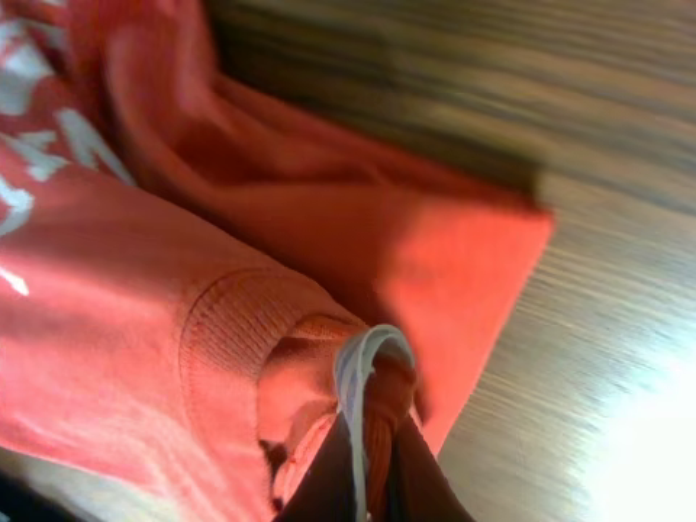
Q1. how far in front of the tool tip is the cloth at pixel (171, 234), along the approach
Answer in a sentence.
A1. The forward offset of the cloth at pixel (171, 234) from the gripper's fingertips along the gripper's pointing direction is 4.3 cm.

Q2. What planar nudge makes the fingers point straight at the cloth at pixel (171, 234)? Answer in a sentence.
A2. The sideways and vertical offset from the gripper's axis to the cloth at pixel (171, 234) is 5.3 cm left and 2.6 cm up.

